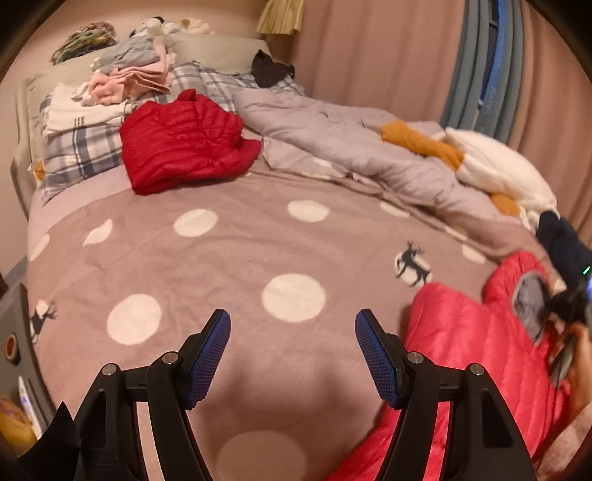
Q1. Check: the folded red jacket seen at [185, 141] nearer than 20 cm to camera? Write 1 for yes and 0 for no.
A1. 0

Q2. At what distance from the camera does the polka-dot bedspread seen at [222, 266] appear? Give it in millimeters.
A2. Roughly 259 mm.

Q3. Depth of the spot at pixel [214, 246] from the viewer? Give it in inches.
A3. Roughly 11.1 in.

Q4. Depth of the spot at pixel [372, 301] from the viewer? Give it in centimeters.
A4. Roughly 25.0 cm.

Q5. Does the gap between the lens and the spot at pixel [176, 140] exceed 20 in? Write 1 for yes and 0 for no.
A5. 0

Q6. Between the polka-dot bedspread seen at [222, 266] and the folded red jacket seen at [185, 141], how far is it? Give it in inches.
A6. Roughly 11.8 in.

